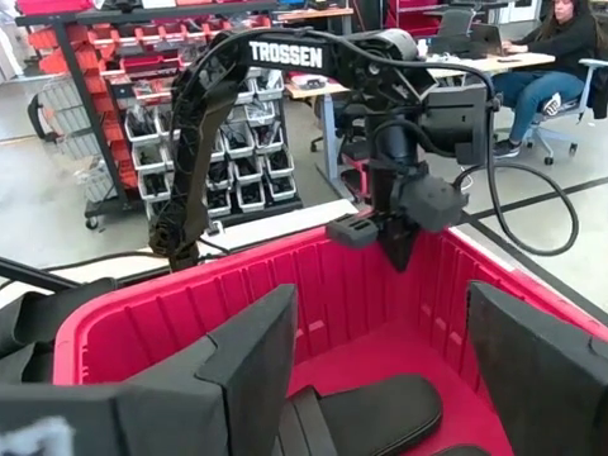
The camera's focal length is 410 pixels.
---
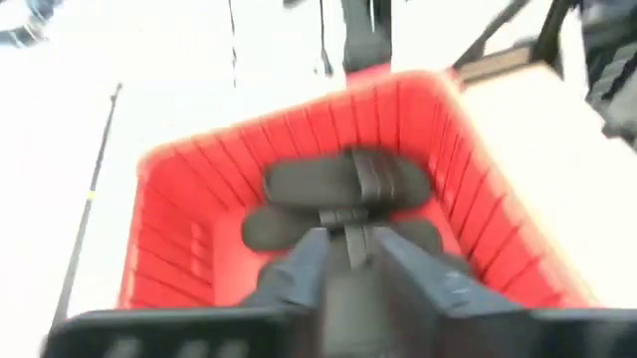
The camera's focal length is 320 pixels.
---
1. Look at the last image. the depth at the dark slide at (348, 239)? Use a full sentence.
Seen from the camera, the dark slide at (348, 239) lies at a depth of 44cm.
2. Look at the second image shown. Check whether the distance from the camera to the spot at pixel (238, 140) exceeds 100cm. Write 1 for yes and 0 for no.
0
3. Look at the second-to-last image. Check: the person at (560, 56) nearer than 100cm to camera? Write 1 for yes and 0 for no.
0
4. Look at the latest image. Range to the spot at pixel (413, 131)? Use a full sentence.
The image puts the spot at pixel (413, 131) at a depth of 48cm.
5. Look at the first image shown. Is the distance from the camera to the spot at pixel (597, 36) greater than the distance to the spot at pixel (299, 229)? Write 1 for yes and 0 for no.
1
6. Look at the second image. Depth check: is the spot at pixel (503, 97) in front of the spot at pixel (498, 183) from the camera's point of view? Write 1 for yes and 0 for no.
0
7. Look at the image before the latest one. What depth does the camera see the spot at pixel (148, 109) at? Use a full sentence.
Along the camera's viewing axis, the spot at pixel (148, 109) is 243cm out.
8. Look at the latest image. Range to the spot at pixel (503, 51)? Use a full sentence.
The spot at pixel (503, 51) has a depth from the camera of 66cm.
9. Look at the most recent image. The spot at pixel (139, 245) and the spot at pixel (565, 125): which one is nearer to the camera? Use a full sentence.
Of the spot at pixel (139, 245) and the spot at pixel (565, 125), the camera is closer to the spot at pixel (139, 245).
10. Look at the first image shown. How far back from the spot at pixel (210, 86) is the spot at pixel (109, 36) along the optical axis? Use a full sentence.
The difference in camera distance, the spot at pixel (109, 36) minus the spot at pixel (210, 86), is 173cm.
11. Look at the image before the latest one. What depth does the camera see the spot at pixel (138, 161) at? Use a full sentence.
Looking through the camera, the spot at pixel (138, 161) is about 253cm away.
